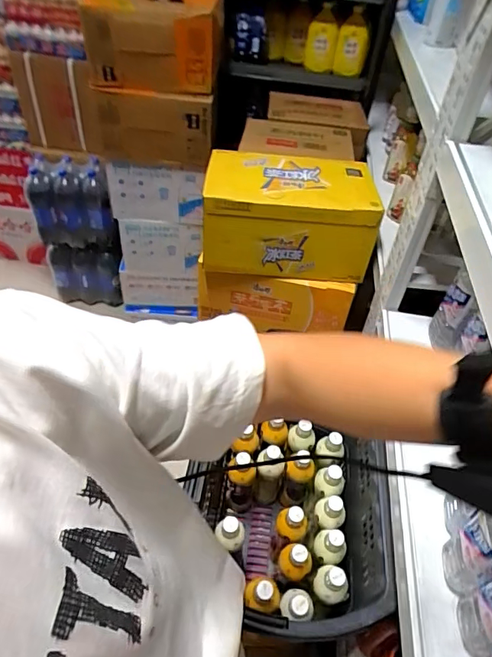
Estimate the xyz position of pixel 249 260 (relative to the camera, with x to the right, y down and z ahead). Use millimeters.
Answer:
(9, -162, 1076)

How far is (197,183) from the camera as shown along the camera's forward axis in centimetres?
145.9

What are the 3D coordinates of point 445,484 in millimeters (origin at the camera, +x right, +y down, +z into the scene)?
(131, 103, 295)

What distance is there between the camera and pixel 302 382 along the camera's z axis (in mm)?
338

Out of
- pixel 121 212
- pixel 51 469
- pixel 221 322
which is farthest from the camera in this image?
pixel 121 212

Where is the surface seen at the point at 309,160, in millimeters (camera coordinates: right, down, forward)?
(162, -426, 1136)

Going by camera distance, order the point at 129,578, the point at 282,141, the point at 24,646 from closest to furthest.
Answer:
the point at 24,646, the point at 129,578, the point at 282,141

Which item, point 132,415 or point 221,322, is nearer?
point 132,415

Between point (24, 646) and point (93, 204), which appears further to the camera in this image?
point (93, 204)

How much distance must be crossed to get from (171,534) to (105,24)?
124.2cm

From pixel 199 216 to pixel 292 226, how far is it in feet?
2.168

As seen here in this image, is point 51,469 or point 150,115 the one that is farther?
point 150,115

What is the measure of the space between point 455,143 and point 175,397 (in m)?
0.628

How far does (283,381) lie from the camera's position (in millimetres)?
348

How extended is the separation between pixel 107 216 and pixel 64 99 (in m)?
0.468

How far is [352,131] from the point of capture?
1390mm

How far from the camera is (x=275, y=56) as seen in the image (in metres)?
1.638

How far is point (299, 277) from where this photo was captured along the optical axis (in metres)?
1.128

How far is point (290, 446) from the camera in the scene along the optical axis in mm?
1039

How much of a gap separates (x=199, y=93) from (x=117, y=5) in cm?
27.8

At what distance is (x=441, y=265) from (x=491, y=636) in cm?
66.5

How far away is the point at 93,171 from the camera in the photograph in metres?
1.765

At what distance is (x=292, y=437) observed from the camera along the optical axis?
104.3cm
